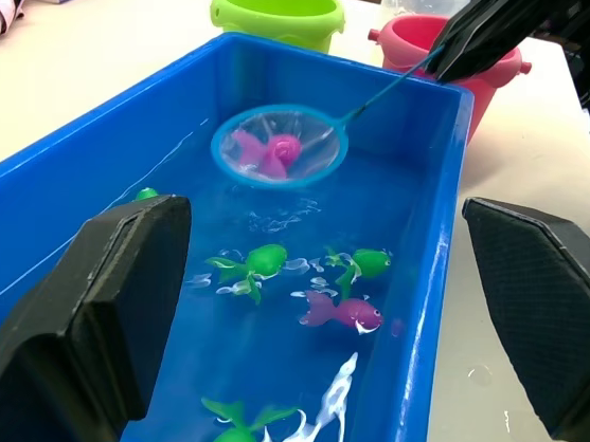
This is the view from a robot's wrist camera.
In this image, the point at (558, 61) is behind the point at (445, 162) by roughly 39 cm.
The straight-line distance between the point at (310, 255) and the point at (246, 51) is 18 cm.
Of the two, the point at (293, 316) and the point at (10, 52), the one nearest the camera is the point at (293, 316).
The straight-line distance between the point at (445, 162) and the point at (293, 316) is 11 cm.
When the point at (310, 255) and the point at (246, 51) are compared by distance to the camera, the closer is the point at (310, 255).
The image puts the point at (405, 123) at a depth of 28 cm.
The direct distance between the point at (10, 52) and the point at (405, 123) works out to 44 cm.
